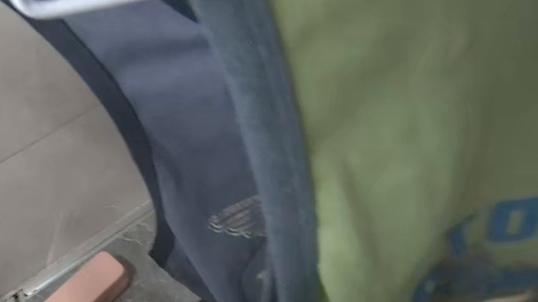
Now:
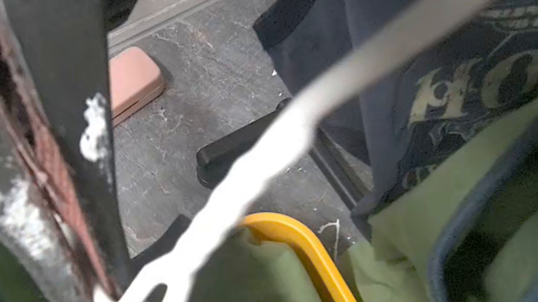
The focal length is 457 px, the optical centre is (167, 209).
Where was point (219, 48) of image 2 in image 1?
hidden
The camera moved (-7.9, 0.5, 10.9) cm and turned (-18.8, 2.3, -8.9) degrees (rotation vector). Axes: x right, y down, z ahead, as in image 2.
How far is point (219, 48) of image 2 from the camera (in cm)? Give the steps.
Match in image 1: hidden, so can't triangulate
Depth by eye ≈ 59.7 cm
